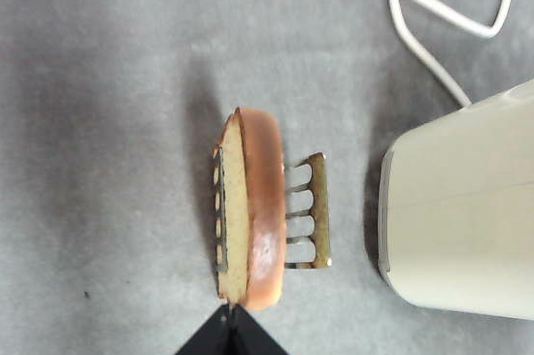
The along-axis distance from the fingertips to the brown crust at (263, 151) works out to 0.10 m.
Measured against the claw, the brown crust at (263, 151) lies right.
